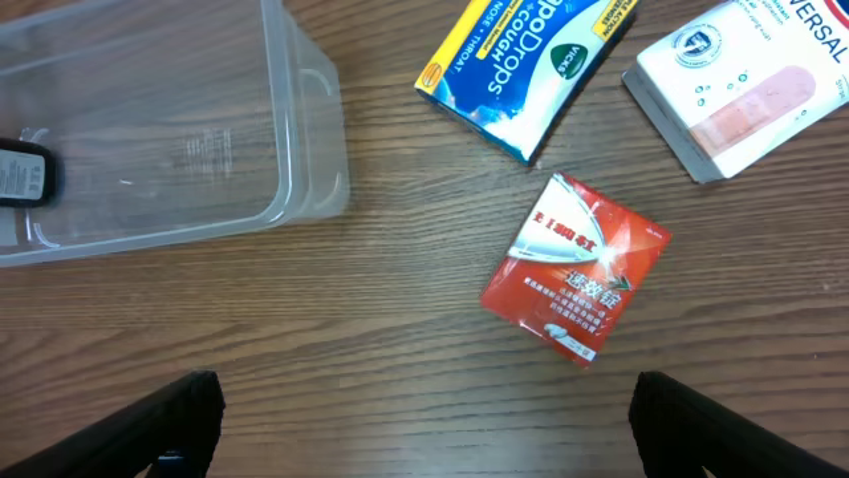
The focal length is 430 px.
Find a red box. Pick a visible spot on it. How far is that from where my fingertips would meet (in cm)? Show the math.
Where the fingertips would meet: at (419, 395), depth ≈ 9.5 cm
Red box: at (588, 246), depth ≈ 23.3 cm
Forward = object depth − fingertip depth = 23.3 − 9.5 = 13.8 cm
Right of the fingertips ≈ 9.1 cm
Down from the fingertips ≈ -3.0 cm
Total distance = √(forward² + right² + down²) = √(13.8² + 9.1² + (-3.0)²) = 16.8 cm
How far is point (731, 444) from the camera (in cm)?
6.4
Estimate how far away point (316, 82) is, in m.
0.25
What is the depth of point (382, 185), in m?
0.29
